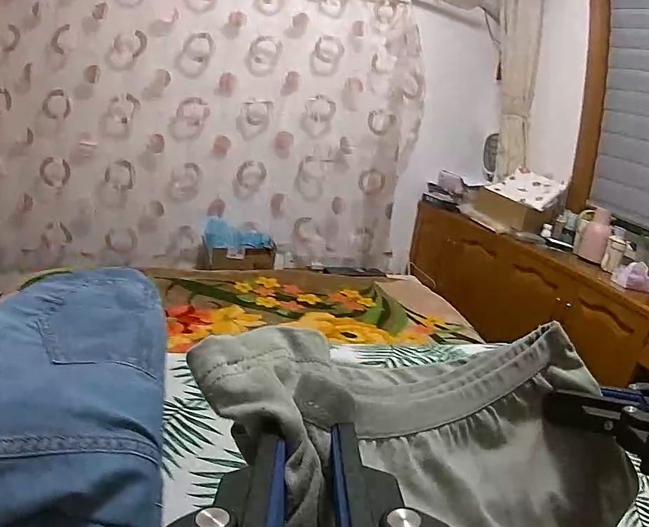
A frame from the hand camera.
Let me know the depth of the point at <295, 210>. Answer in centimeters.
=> 213.7 cm
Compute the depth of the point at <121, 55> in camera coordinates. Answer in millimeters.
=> 1645 mm
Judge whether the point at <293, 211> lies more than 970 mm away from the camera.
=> yes
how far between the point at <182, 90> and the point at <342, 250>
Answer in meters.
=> 1.127 m
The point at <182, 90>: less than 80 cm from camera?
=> no
